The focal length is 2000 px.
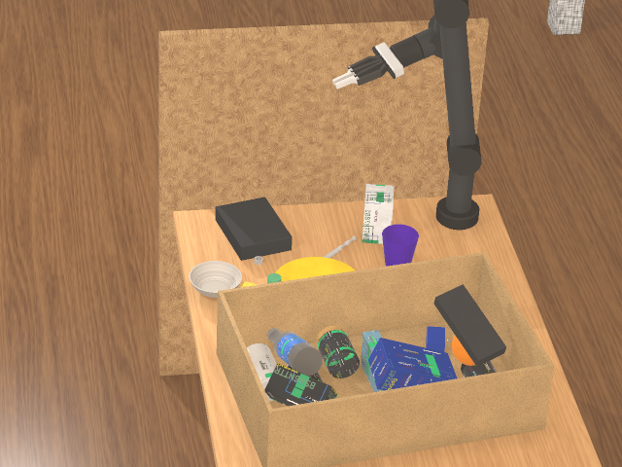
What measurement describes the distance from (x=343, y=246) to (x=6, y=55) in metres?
2.336

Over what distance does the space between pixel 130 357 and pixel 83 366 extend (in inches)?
5.15

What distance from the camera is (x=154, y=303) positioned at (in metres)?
5.558

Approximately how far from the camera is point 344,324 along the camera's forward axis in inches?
171.02

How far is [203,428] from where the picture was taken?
514.1 centimetres

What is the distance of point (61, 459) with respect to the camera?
502.2 centimetres

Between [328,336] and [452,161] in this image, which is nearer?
[328,336]

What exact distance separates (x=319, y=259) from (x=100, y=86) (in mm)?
2104

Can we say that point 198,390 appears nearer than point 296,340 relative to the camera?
No

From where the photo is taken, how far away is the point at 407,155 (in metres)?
5.011

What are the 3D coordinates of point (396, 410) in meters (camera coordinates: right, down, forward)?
(0.170, 0.352, 3.987)

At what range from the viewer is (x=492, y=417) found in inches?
160.59

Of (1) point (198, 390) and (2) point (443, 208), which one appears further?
(1) point (198, 390)

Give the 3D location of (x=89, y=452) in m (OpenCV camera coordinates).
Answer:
(-0.558, 0.553, 5.047)

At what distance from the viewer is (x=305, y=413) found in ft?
12.864

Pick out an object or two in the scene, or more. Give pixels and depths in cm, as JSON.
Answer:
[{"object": "box", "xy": [253, 229], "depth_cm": 461.0}, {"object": "cup", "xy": [398, 244], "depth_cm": 459.8}]

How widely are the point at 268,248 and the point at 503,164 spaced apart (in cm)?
177.8

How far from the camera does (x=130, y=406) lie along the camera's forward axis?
5200 mm
